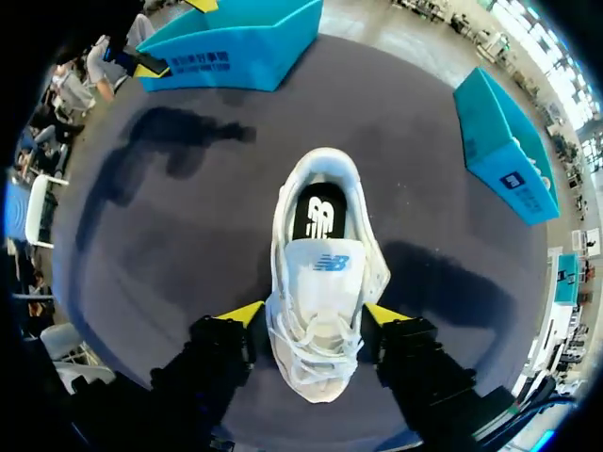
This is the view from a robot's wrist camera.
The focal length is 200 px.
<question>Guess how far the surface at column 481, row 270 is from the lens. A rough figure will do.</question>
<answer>Somewhere near 29 cm.</answer>
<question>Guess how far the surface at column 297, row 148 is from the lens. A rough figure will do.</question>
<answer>Somewhere near 27 cm.</answer>
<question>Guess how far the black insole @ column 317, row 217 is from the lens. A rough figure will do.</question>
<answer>Somewhere near 20 cm.</answer>
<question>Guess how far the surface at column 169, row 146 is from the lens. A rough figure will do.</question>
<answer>Somewhere near 25 cm.</answer>
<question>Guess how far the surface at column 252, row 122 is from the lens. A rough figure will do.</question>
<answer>Somewhere near 27 cm.</answer>
